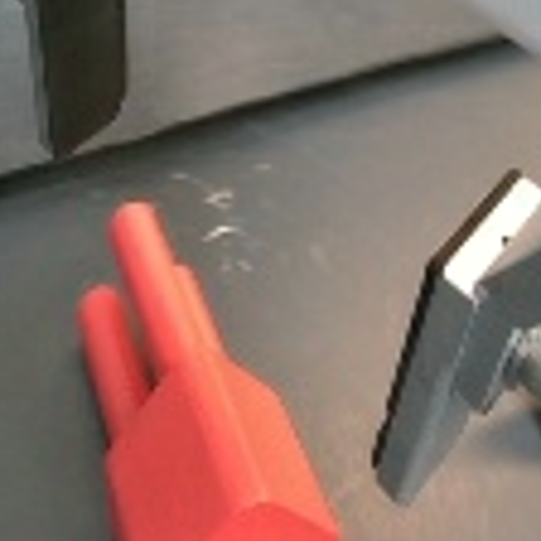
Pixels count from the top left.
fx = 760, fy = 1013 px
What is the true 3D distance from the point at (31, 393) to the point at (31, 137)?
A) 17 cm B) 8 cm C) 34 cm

B) 8 cm

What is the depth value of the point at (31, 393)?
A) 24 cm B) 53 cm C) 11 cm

A) 24 cm

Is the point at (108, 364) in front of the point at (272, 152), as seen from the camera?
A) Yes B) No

A) Yes

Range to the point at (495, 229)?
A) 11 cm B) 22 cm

A) 11 cm

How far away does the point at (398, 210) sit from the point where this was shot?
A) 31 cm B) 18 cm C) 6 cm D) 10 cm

A) 31 cm

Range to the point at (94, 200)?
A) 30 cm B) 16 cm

A) 30 cm

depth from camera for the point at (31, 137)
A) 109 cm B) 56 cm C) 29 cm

C) 29 cm

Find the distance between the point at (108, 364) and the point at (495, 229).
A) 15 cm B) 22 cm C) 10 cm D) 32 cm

A) 15 cm

